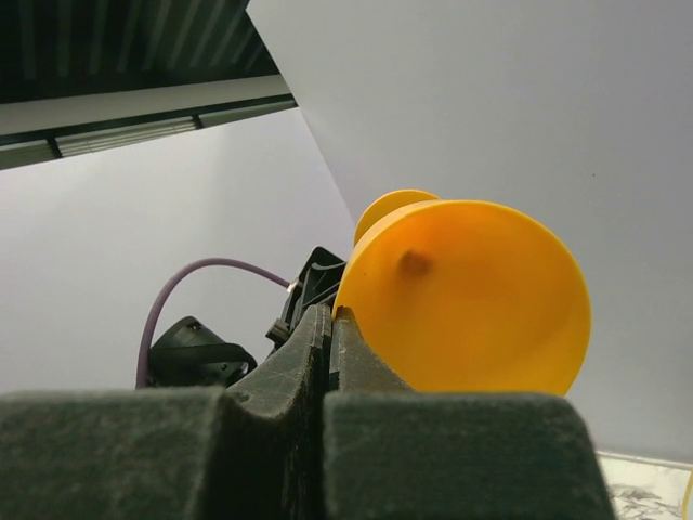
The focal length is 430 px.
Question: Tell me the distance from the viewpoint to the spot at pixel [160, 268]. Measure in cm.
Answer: It's roughly 80.0 cm from the lens.

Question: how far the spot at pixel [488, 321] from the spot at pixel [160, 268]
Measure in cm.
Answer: Best guess: 74.9 cm.

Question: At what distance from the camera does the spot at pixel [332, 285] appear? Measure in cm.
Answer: Roughly 29.2 cm.

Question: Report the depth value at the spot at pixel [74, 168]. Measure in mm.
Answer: It's 757 mm away.

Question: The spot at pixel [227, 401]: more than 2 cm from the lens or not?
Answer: yes

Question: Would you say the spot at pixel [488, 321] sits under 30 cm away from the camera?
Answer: yes

